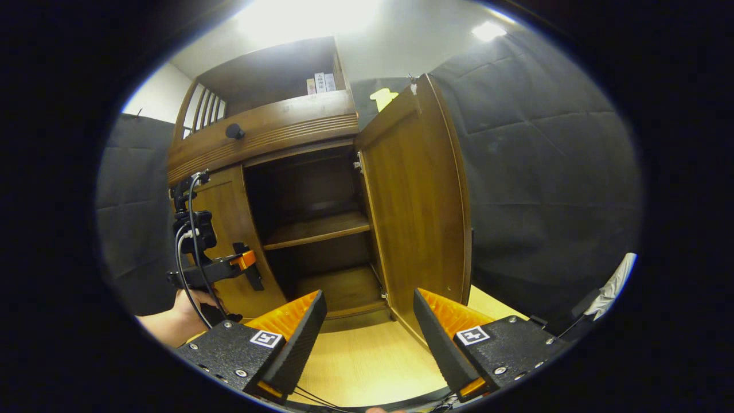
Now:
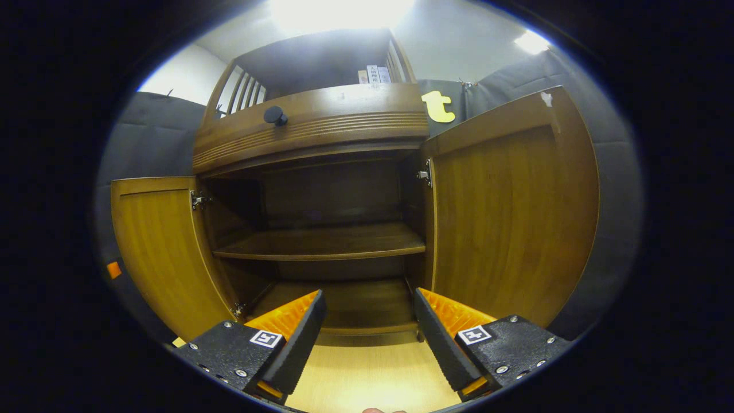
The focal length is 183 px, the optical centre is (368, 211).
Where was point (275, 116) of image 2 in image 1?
[234, 132]
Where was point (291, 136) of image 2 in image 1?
[249, 147]
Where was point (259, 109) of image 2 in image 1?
[220, 126]
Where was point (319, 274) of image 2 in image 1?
[293, 269]
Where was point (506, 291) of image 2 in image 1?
[423, 248]
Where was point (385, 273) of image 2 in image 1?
[352, 261]
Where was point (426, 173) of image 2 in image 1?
[359, 163]
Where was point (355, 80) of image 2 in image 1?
[305, 88]
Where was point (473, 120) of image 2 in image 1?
[378, 117]
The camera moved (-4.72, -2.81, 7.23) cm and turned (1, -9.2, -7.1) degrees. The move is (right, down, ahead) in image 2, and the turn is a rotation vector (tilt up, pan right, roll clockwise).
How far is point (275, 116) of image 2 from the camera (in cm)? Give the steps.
Same point in image 1: (234, 132)
Lens distortion: too large to triangulate
Estimated depth ≈ 25.1 cm
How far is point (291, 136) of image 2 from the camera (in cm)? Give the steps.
Same point in image 1: (249, 147)
Lens distortion: too large to triangulate
Estimated depth ≈ 29.0 cm
